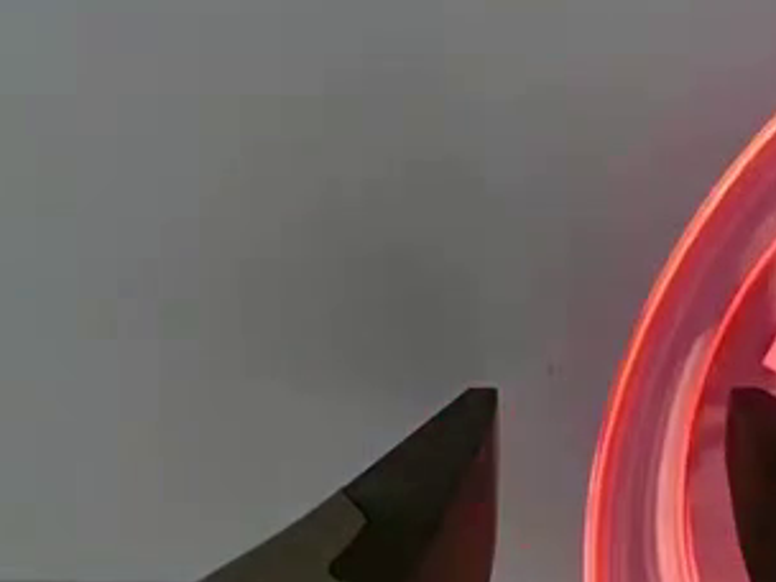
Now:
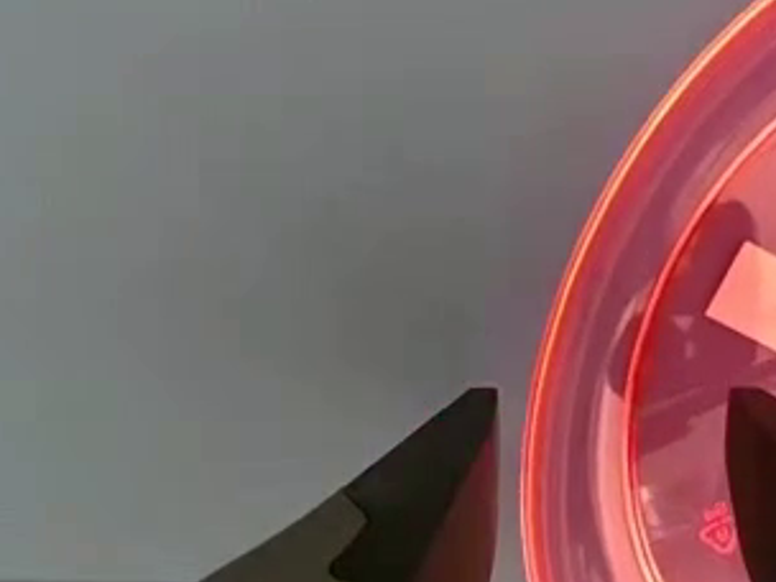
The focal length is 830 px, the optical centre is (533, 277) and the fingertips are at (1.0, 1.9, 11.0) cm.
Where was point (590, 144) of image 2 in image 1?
[657, 187]
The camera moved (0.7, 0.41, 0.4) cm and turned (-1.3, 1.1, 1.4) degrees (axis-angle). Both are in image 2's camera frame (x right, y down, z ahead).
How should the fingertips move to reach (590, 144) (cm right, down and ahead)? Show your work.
Same point in image 1: (657, 187)
Lens distortion: small
With the camera's turn undone = (657, 187) rotated by (1.3, -1.1, -1.4) degrees = (639, 165)
Parallax in x = 639 − 590 = 49 px
Pixels from centre = 639 − 533 = 106 px
Depth = (focal length × move right − pixels from centre × move ahead) ÷ parallax = (830 × 0.7 − 106 × 0.4) ÷ 49 = (581 − 42.4) ÷ 49 = 538.6 ÷ 49 = 11.0 cm
Right of the camera = (x − centre x) × depth ÷ focal length = (590 − 533) × 11.0 ÷ 830 = 0.8 cm
Down from the camera = (y − centre y) × depth ÷ focal length = (144 − 277) × 11.0 ÷ 830 = -1.8 cm
From the fingertips = (right, down, depth) − fingertips = (0.8, -1.8, 11.0) − (1.0, 1.9, 11.0) = (-0.2, -3.7, 0.0) cm
Would the fingertips close on that exact spot? no
